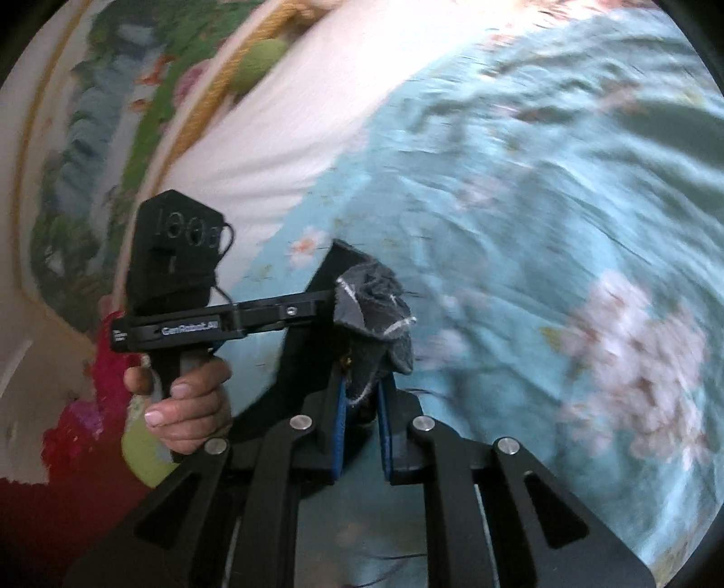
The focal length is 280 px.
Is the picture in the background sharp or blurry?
Blurry.
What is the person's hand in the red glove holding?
The hand is bare; it holds a black gripper device.
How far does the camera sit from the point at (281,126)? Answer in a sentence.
It's about 0.537 metres away.
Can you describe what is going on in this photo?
Black gripper jaws hold a bunched piece of dark grey fabric above a light blue bed covering with a floral print. Another handheld black gripper device, held by a person's hand, is on the left by the same dark fabric. A white surface and a framed, colourful picture are in the background.
